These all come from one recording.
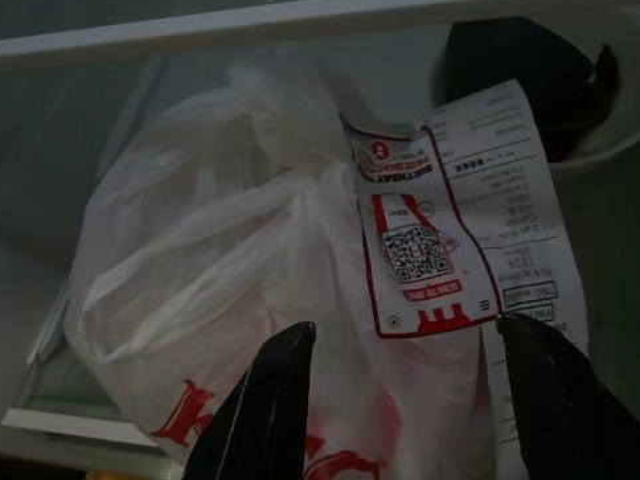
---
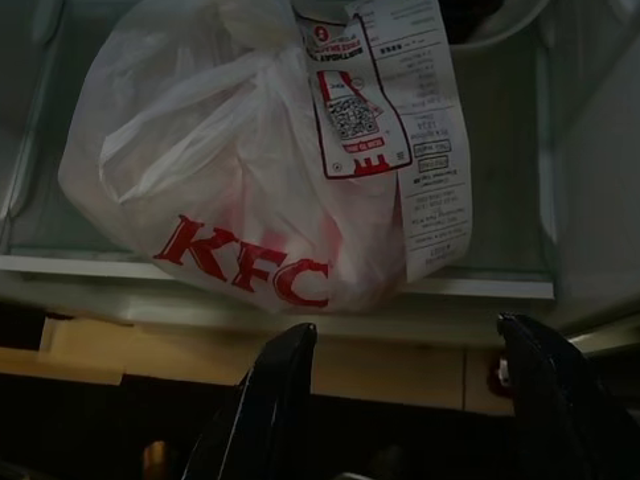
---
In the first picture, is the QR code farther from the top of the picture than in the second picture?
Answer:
yes
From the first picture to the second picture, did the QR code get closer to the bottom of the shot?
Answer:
no
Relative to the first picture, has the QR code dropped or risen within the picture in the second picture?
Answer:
risen
